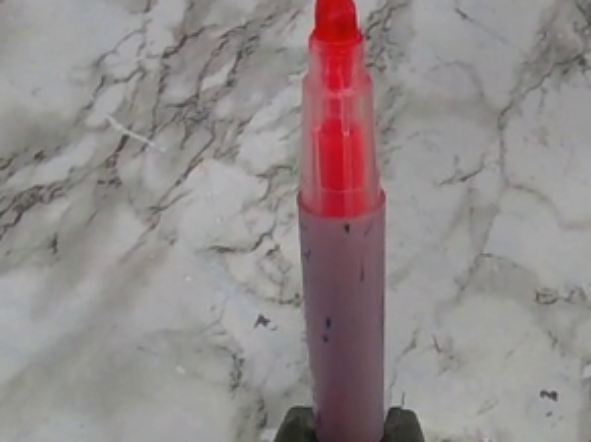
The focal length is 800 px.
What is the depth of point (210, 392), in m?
0.31
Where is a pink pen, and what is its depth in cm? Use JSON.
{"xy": [342, 197], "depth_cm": 9.7}
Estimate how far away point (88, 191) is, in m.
0.31
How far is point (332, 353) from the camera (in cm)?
11.4
